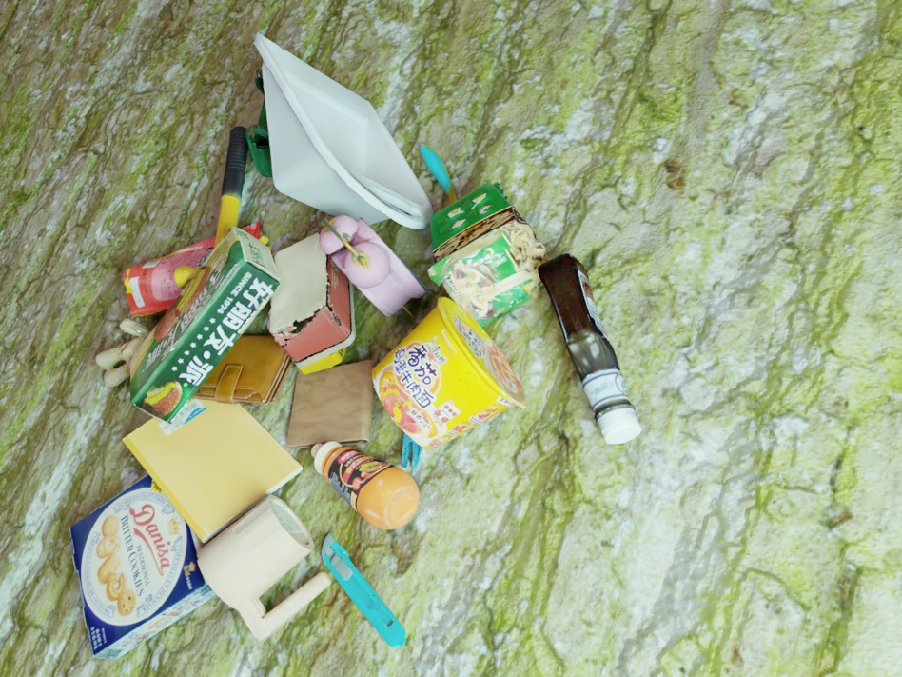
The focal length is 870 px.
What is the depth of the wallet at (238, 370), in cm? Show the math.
Edge pixels: (271, 336), (218, 402)
Actual size across the view: about 10.7 cm
Size in the image = sqrt((271 - 218)^2 + (402 - 336)^2) = 85 px
Depth = focal length * actual size / size in the image = 870 * 10.7 / 85 = 109.5 cm
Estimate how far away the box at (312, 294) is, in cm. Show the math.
Edge pixels: (312, 234), (312, 372)
Actual size across the view: about 16.7 cm
Size in the image = 372 - 234 = 138 px
Depth = focal length * actual size / size in the image = 870 * 16.7 / 138 = 105.3 cm
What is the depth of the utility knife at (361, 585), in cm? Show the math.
Edge pixels: (323, 539), (403, 645)
Actual size across the view: about 14.0 cm
Size in the image = sqrt((403 - 323)^2 + (645 - 539)^2) = 133 px
Depth = focal length * actual size / size in the image = 870 * 14.0 / 133 = 91.6 cm
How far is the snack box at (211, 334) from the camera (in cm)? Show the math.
Edge pixels: (264, 244), (134, 405)
Actual size across the view: about 26.0 cm
Size in the image = sqrt((264 - 134)^2 + (405 - 244)^2) = 207 px
Depth = focal length * actual size / size in the image = 870 * 26.0 / 207 = 109.3 cm
